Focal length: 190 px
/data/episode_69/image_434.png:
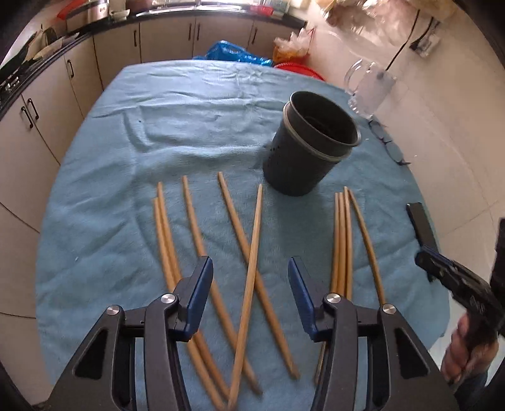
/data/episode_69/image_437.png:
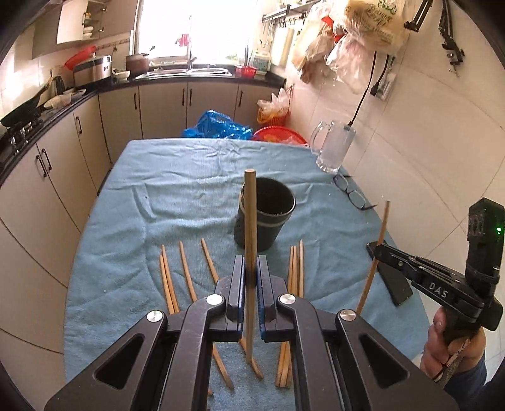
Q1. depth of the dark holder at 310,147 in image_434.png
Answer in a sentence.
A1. I'd say 163mm.

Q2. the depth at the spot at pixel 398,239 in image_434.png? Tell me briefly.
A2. About 251mm.

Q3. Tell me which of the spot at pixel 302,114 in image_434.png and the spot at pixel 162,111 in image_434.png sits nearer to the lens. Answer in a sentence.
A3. The closer one is the spot at pixel 302,114 in image_434.png.

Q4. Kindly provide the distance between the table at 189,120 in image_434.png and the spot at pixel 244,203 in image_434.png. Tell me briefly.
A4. 157mm or so.

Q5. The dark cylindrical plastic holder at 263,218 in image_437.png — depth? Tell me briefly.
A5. Around 261mm.

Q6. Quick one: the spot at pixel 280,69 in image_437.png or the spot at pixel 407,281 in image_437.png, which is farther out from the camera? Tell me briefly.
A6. The spot at pixel 280,69 in image_437.png.

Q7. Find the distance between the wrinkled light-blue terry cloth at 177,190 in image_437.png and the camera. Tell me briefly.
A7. Roughly 392mm.

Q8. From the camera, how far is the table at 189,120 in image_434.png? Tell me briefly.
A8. Estimated at 257mm.

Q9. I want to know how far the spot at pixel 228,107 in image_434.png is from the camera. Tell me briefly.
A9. Estimated at 288mm.

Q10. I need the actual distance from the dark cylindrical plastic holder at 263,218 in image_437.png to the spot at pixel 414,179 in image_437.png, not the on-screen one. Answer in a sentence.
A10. I get 532mm.

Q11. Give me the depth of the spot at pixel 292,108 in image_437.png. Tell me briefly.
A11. 1162mm, roughly.

